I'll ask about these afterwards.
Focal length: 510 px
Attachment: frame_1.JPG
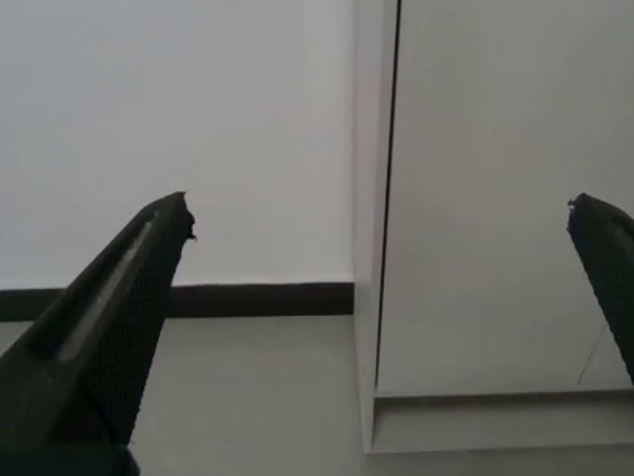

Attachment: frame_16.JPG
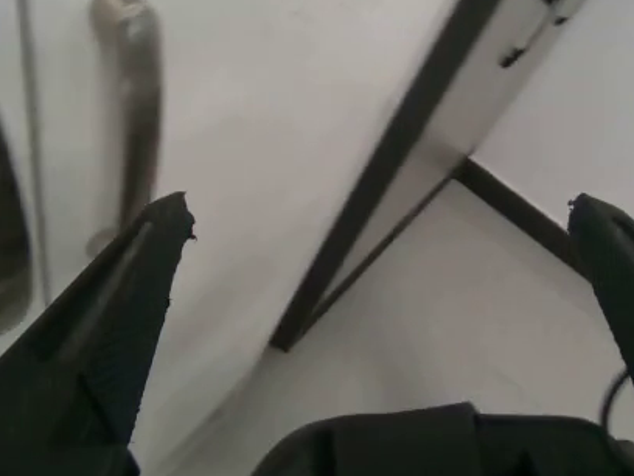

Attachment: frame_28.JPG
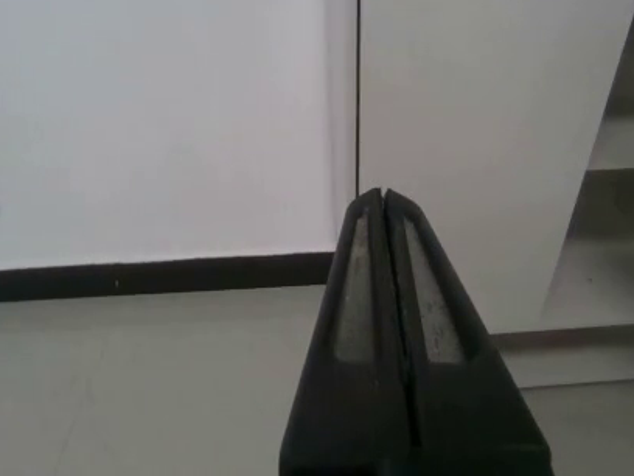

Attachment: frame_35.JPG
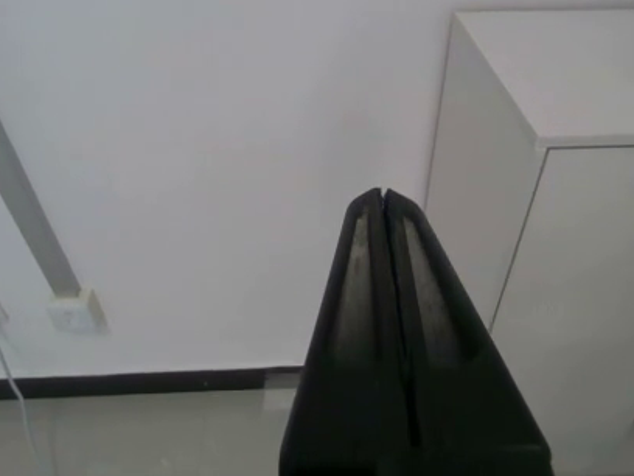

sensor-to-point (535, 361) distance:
49.6 cm
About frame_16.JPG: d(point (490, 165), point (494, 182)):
3.9 cm
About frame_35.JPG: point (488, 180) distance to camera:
42.8 cm
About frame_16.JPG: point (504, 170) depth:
104.2 cm
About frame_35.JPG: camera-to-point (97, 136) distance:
58.9 cm
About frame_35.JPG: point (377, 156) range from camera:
62.6 cm
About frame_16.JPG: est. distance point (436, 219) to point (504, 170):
17.8 cm
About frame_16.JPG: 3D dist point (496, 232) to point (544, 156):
20.9 cm
